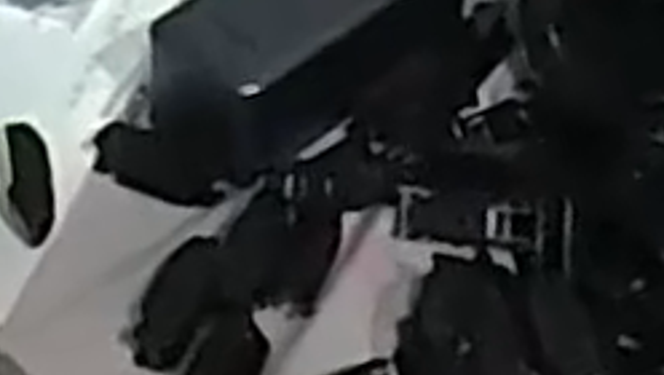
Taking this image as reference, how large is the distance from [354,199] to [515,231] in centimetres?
6.1

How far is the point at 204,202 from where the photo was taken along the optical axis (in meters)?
0.600

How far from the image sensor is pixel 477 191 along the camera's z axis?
583 millimetres

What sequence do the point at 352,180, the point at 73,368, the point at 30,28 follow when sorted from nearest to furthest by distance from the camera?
the point at 73,368, the point at 352,180, the point at 30,28

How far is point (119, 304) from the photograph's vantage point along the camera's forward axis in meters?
0.565

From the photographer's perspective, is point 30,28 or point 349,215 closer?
point 349,215

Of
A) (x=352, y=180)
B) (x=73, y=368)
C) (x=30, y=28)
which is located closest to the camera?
(x=73, y=368)

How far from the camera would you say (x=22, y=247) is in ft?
1.880

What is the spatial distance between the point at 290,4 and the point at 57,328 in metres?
0.148

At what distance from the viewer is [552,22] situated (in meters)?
0.592

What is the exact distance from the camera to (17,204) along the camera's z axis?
1.885 feet

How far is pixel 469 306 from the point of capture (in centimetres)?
54.6

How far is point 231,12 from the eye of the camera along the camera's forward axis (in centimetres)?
61.4

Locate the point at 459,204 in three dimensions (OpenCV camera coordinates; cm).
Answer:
(4.4, 0.6, 58.2)

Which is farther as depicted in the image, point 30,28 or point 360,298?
point 30,28

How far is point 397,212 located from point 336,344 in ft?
0.199

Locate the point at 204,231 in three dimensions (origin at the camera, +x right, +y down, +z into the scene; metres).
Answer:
(-0.044, 0.015, 0.581)

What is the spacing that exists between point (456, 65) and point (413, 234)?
3.38 inches

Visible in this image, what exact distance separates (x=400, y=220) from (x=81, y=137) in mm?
125

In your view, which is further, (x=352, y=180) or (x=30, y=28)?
(x=30, y=28)

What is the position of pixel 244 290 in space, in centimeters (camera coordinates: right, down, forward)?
(-2.9, 3.4, 56.4)

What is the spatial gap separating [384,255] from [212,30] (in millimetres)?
104

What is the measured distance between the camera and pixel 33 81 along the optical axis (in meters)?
0.633
